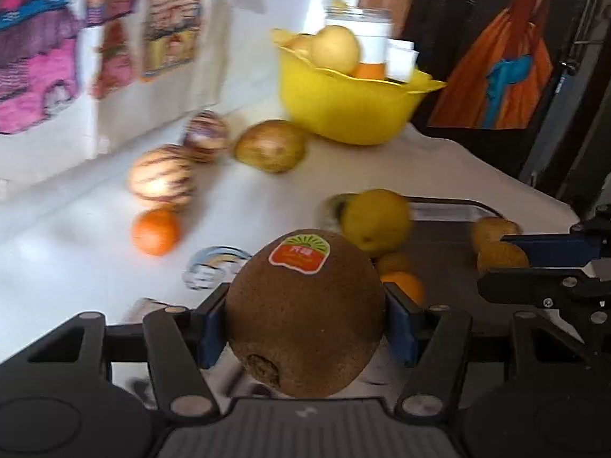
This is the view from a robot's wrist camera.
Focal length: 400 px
Determine the physical width of the kiwi @ column 306, row 314. Use mm. No need to be exact. Leave out the unit.
Answer: 52
Camera-wise, the kiwi @ column 306, row 314 or the pale pear @ column 336, row 51, which is closer?
Answer: kiwi
How far does the kiwi @ column 306, row 314 sit from the pale pear @ column 336, row 51? Use mm. No need to be exact. Leave out the unit.
Answer: 323
